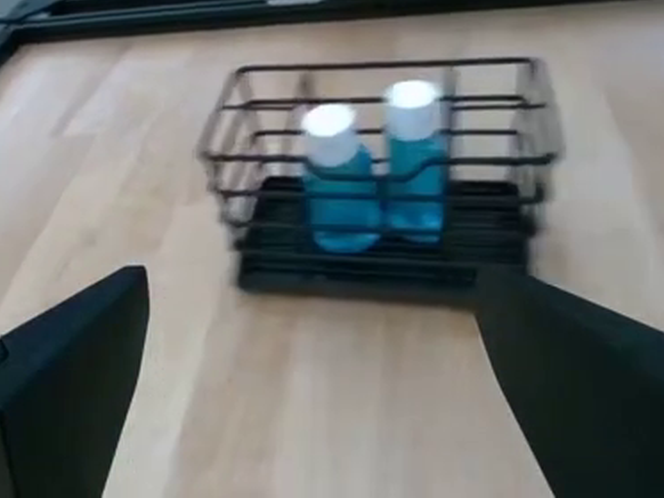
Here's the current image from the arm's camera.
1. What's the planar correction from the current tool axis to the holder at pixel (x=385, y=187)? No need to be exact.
Aligning the claw with the holder at pixel (x=385, y=187) in the tool frame takes 5 cm to the right and 3 cm down.
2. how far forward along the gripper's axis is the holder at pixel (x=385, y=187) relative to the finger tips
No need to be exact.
The forward offset of the holder at pixel (x=385, y=187) from the gripper's fingertips along the gripper's pointing direction is 14 cm.
